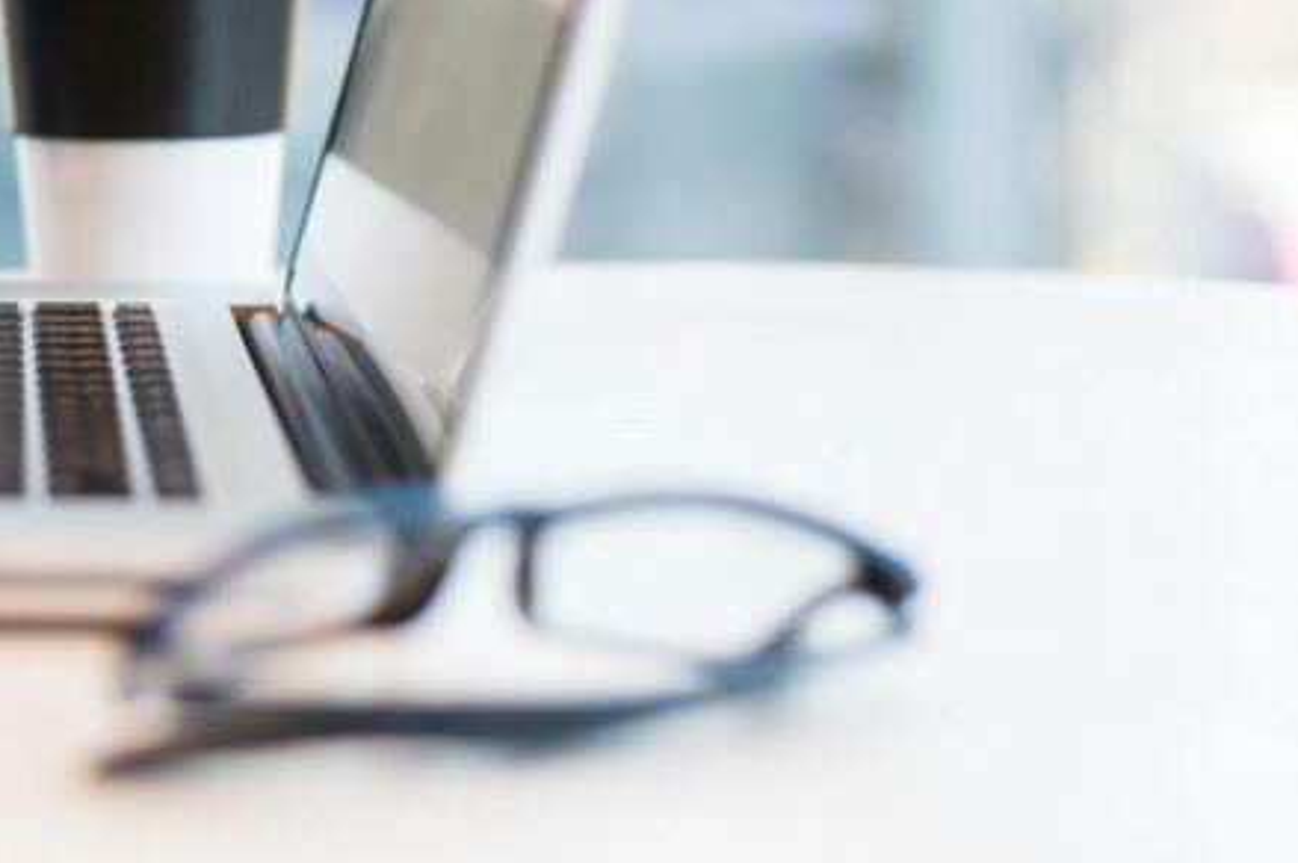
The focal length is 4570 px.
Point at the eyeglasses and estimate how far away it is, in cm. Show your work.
Position in the image: (521, 657)
Edge pixels: (131, 663), (912, 574)
Apparent size = sqrt((912 - 131)^2 + (663 - 574)^2) = 786 px
Real size: about 12.2 cm
Distance = focal length * real size / apparent size = 4570 * 12.2 / 786 = 70.9 cm
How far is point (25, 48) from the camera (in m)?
1.116
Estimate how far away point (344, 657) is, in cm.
71.0
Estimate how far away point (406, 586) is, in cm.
71.1
